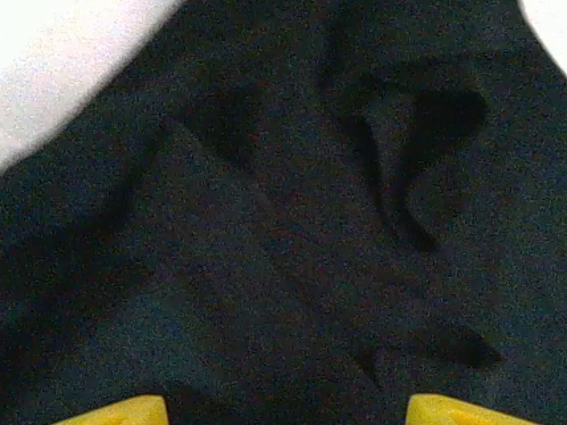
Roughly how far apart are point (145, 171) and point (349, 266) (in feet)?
0.272

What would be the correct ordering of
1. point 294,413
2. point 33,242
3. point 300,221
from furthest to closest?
1. point 300,221
2. point 294,413
3. point 33,242

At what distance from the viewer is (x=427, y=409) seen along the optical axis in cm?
8.2

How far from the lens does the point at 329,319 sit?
17.6cm

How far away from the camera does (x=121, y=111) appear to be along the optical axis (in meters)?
0.121

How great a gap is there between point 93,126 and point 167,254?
0.036m

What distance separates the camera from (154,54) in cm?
14.1

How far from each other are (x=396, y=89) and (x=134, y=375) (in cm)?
12.4

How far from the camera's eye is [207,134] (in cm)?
15.0

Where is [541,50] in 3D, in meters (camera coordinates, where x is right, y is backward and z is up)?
(0.111, -0.225, 0.069)

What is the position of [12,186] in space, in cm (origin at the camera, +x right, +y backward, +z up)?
(-6.0, -11.5, 0.6)

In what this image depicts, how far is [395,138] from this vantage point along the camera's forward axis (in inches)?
7.20

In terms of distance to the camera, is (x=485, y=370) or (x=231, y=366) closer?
(x=231, y=366)

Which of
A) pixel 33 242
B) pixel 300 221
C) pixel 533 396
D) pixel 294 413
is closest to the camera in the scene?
pixel 33 242

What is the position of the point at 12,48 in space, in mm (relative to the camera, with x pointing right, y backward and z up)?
(-69, -133, 42)

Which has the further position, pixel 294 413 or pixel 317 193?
pixel 317 193

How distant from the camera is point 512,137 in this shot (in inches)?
8.80

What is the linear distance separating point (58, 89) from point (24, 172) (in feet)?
0.110

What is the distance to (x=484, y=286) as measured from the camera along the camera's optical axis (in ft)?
0.723

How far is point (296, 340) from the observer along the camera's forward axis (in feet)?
0.498

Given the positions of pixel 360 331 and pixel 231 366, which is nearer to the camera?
pixel 231 366

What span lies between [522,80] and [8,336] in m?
0.214

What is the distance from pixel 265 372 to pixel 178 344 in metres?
0.028
